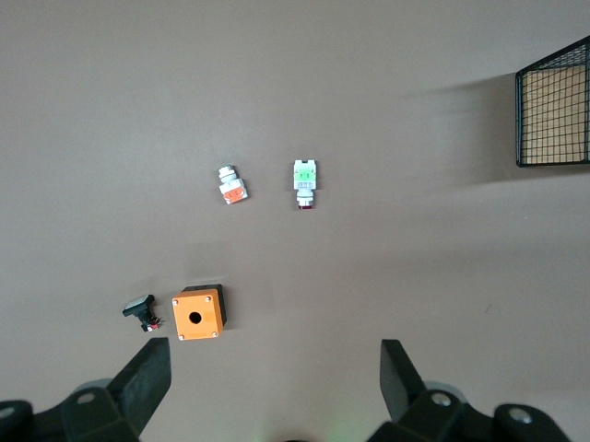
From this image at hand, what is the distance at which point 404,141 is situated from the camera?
61.6 cm

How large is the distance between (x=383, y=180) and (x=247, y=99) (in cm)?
27.4

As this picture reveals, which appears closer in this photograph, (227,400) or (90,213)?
(90,213)

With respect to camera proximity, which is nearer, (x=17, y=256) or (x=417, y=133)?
(x=417, y=133)

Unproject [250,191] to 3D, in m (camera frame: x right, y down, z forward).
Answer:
(-0.085, -0.060, 0.639)

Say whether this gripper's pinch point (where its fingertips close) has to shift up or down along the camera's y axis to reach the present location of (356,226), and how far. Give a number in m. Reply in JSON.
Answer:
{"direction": "up", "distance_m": 0.060}

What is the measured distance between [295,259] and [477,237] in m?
0.328

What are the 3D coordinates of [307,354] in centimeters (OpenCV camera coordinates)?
(1.8, 24.6, 67.9)

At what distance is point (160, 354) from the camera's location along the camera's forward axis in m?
0.142

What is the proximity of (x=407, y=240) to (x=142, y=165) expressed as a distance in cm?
49.4

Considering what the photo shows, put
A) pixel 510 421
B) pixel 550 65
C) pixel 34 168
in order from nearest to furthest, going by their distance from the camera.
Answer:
pixel 510 421 → pixel 550 65 → pixel 34 168

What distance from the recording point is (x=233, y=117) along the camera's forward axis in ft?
2.040

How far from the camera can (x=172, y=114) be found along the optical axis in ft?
2.051

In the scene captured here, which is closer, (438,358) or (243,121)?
(243,121)

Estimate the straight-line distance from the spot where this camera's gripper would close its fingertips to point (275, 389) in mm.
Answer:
590

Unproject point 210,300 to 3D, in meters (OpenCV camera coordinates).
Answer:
(-0.149, 0.129, 0.609)

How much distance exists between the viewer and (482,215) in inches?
24.70

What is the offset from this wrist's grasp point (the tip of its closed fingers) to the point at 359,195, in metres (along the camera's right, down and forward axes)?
(0.120, -0.114, 0.468)

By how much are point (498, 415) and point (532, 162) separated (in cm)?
62.4

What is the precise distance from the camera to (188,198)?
0.646 m

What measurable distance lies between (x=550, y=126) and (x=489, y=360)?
16.85 inches

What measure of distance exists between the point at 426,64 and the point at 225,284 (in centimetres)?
52.3

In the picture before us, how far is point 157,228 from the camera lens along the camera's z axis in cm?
65.6

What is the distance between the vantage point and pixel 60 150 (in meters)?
0.642

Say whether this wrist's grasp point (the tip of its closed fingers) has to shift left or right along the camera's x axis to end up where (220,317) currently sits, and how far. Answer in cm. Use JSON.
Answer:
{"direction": "left", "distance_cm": 12.5}

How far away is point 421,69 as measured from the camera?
1.961 ft

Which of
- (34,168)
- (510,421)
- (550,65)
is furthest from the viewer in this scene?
(34,168)
